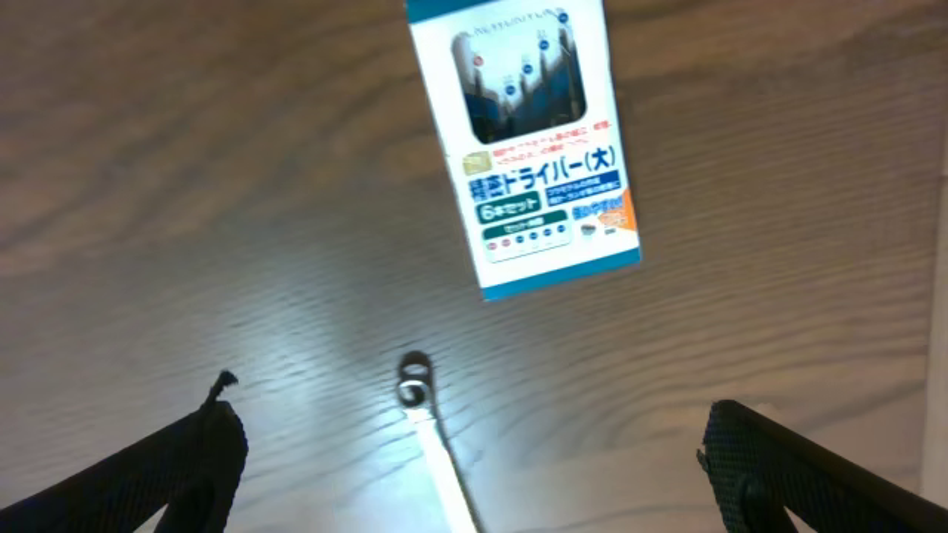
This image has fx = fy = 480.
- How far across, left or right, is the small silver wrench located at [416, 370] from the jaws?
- Left: 2.9cm.
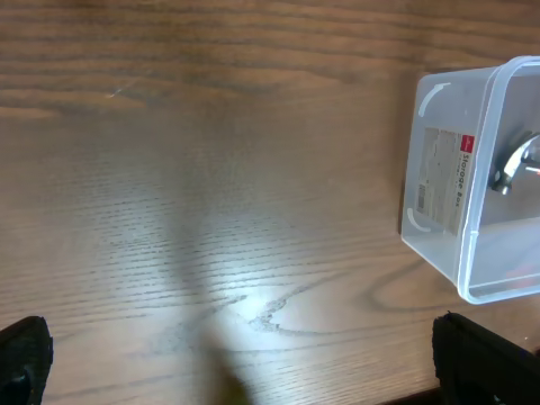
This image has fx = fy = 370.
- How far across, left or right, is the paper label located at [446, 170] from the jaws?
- Right: 15.1cm.
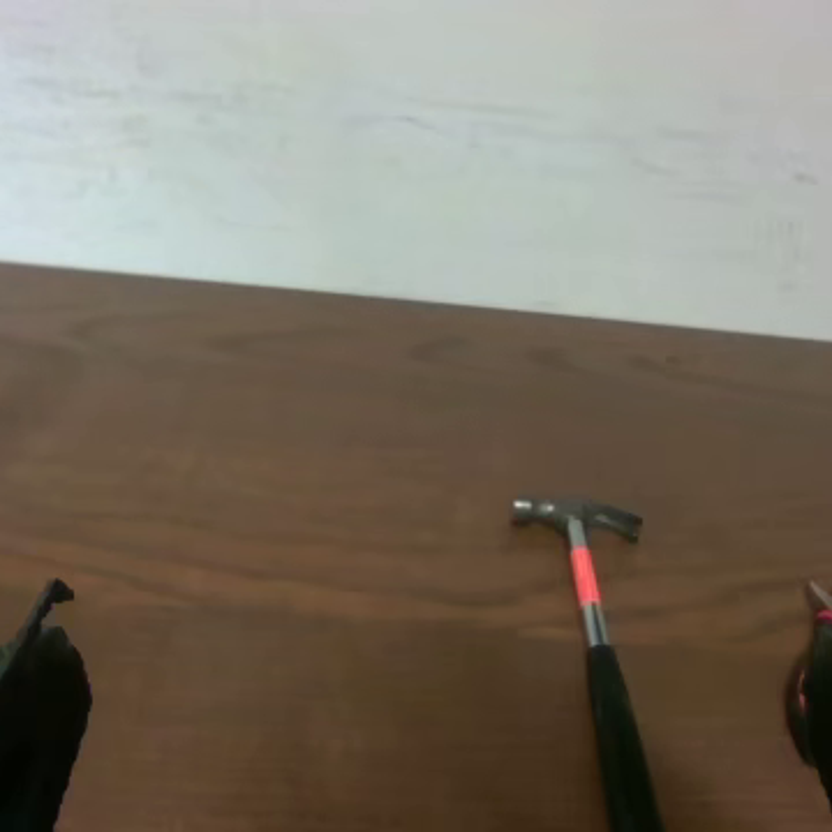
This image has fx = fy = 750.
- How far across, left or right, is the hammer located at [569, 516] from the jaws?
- Right: 6.6cm.
